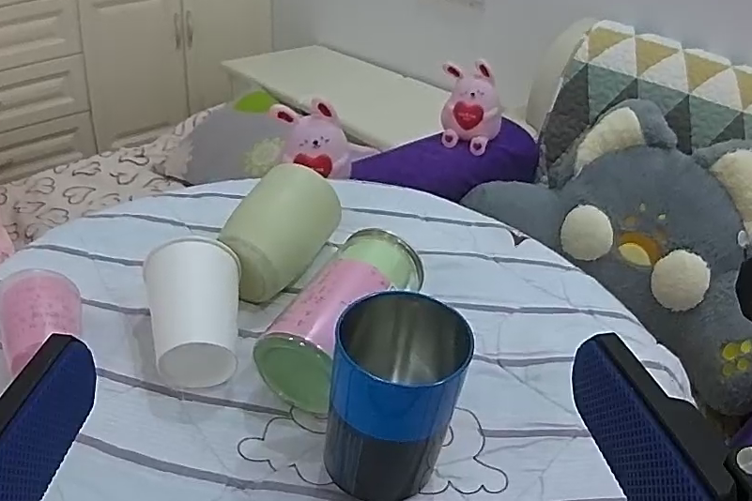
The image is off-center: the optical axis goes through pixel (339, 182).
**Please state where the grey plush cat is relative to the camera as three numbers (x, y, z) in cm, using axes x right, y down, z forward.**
53.4, 10.3, 76.0

